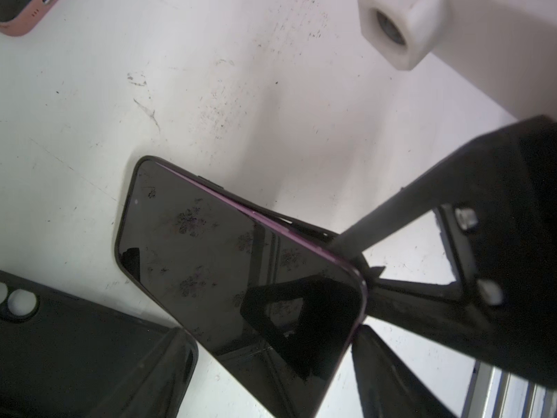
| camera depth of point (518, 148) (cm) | 6.2 |
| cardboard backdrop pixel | can't see any cardboard backdrop |
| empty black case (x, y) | (50, 347) |
